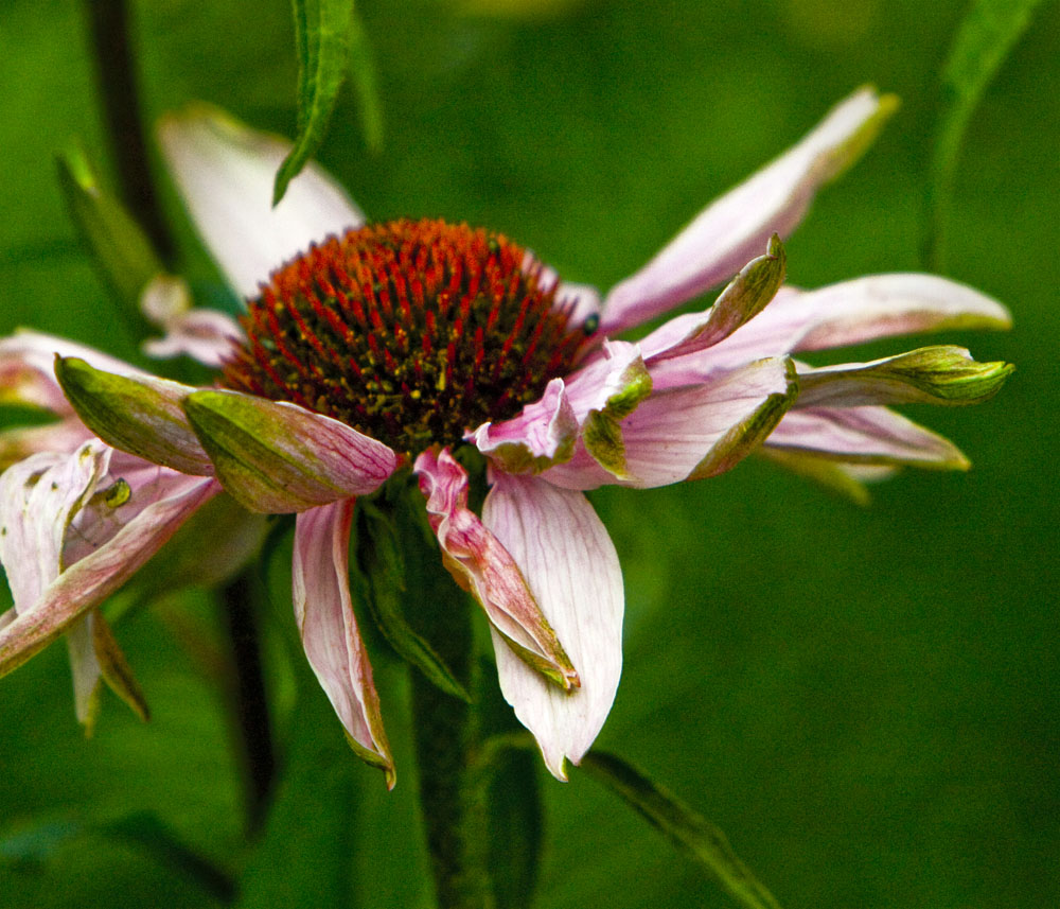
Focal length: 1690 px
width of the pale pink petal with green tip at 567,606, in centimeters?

The pale pink petal with green tip at 567,606: about 1.0 cm.

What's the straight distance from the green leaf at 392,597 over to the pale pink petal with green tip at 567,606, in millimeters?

It's about 14 mm.

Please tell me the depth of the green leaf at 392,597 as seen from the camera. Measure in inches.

Around 5.1 in.

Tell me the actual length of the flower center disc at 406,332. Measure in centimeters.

Around 3.2 cm, longest side.

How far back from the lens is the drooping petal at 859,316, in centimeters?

Estimated at 14.6 cm.

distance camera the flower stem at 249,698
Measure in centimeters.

It's 18.5 cm away.

